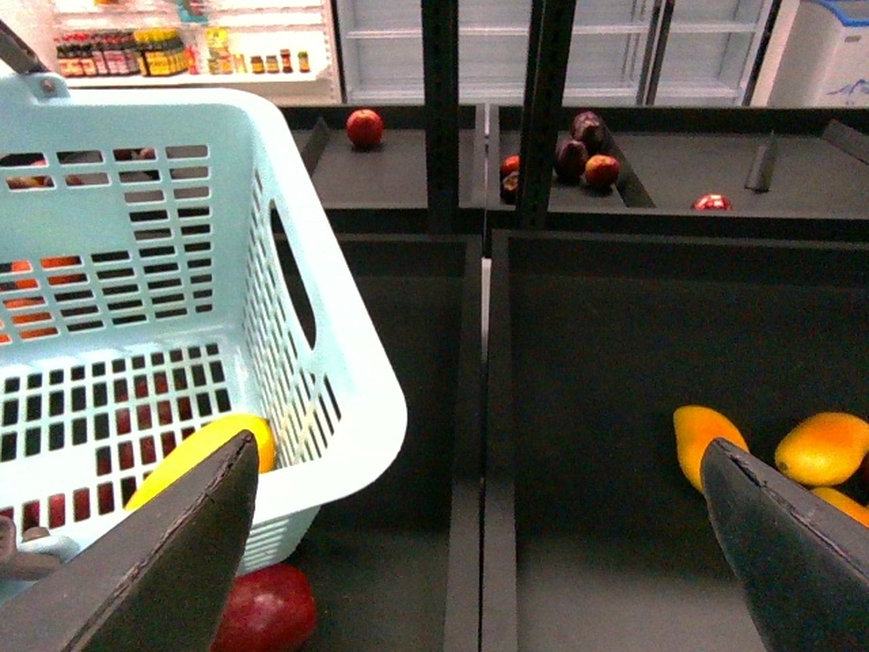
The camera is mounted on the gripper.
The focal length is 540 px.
> What's the spacing between the jaw tips and the basket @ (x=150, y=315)?
A: 400 millimeters
B: 745 millimeters
C: 1387 millimeters
A
